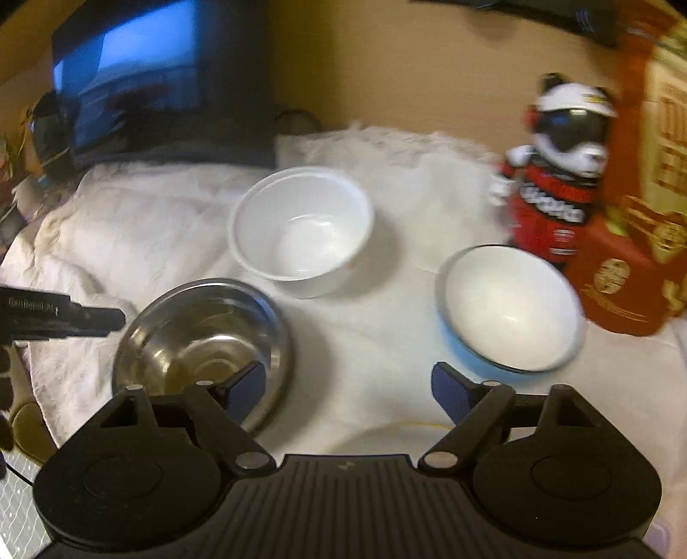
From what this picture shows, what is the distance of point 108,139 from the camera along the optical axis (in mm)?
489

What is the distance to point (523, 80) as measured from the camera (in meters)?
0.287

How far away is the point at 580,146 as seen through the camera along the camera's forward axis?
0.205 metres

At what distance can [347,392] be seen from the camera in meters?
0.280

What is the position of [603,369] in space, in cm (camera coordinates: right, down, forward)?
(28.6, 9.0, 26.4)

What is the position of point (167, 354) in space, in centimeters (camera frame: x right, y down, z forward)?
(-18.7, 6.9, 29.3)

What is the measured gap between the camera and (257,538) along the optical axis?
35 mm

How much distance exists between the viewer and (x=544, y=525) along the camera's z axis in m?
0.033

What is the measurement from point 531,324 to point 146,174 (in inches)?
24.83

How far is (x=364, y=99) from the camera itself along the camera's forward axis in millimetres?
405

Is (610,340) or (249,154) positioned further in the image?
(249,154)

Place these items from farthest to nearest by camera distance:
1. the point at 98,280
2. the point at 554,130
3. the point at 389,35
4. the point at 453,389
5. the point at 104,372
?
the point at 98,280 > the point at 389,35 > the point at 104,372 > the point at 554,130 > the point at 453,389

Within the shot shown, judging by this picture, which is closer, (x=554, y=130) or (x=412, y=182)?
(x=554, y=130)

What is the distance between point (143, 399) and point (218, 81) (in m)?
0.417

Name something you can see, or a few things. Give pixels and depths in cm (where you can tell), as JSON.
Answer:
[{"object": "white bowl", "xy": [303, 232], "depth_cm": 40.6}, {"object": "steel bowl", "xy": [202, 340], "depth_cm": 30.9}, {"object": "plate", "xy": [404, 434]}, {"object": "red bag", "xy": [640, 241]}, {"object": "blue bowl", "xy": [509, 308], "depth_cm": 30.6}]

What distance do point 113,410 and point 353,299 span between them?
297 millimetres

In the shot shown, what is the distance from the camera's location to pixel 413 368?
0.293 metres

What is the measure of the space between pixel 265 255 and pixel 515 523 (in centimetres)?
37.4
